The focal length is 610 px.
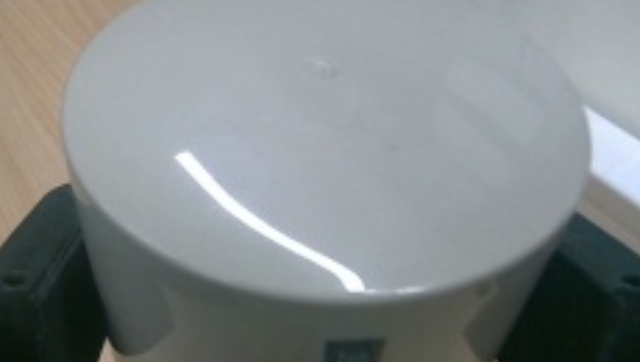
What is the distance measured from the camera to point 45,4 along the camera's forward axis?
1.393 feet

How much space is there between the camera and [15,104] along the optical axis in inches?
13.60

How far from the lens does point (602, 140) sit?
1.204ft

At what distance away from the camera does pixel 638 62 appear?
1.167 feet

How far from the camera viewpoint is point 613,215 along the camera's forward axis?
20.6cm
